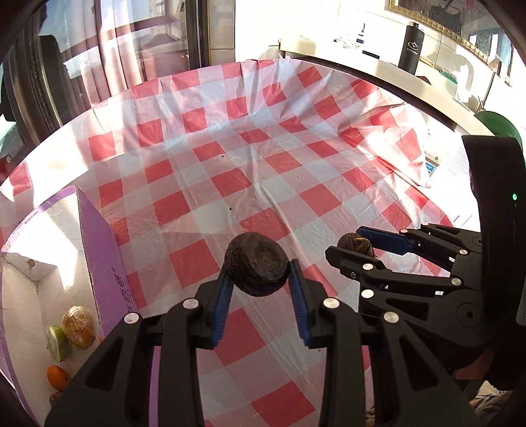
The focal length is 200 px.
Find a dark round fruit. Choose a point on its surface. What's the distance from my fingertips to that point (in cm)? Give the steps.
Where the fingertips would meet: pixel (261, 269), depth ≈ 13.1 cm
Dark round fruit: pixel (256, 263), depth ≈ 10.2 cm
Forward = object depth - fingertip depth = 10.2 - 13.1 = -2.9 cm
Right of the fingertips ≈ -0.3 cm
Down from the fingertips ≈ -1.1 cm
Straight-line distance = √(forward² + right² + down²) = √((-2.9)² + (-0.3)² + (-1.1)²) = 3.1 cm
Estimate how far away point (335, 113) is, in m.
0.425
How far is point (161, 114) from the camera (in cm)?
34.7
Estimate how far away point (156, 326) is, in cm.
6.8
